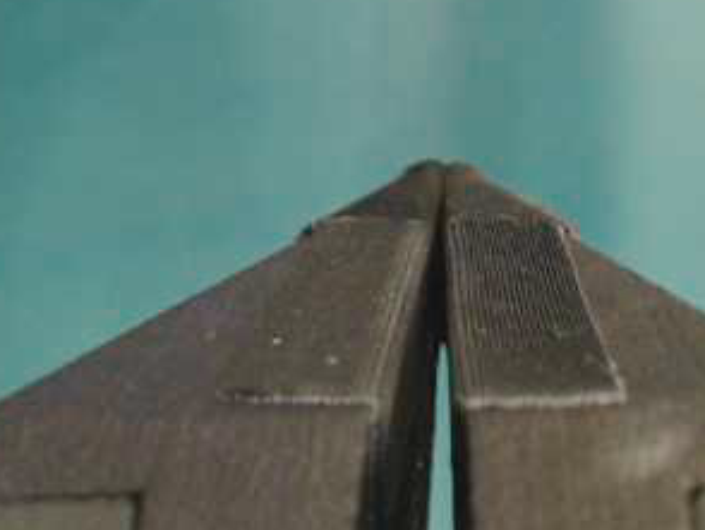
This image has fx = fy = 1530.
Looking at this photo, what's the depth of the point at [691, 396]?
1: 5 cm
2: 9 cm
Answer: 2
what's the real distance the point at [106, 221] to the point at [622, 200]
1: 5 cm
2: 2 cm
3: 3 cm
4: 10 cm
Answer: 4
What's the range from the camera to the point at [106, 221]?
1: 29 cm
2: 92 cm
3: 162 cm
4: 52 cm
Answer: 1
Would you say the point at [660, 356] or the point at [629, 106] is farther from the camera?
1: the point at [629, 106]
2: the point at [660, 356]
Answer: 1
